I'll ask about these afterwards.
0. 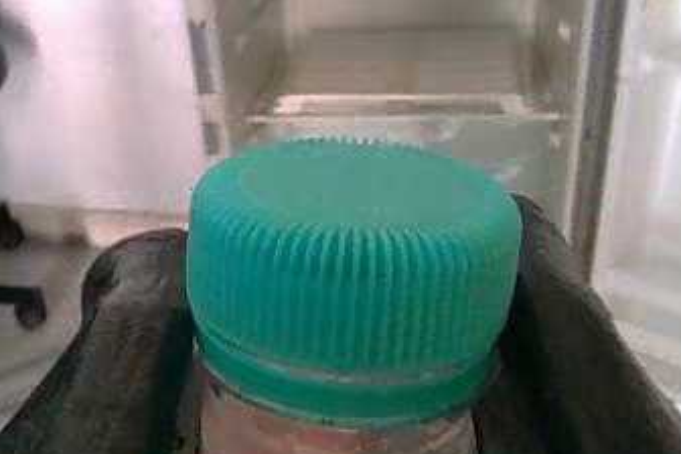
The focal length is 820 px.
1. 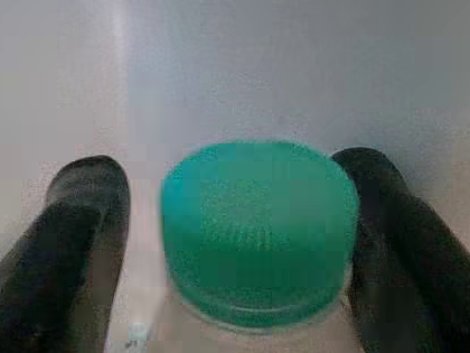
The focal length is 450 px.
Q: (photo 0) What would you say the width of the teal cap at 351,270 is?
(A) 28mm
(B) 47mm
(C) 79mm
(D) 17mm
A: (A) 28mm
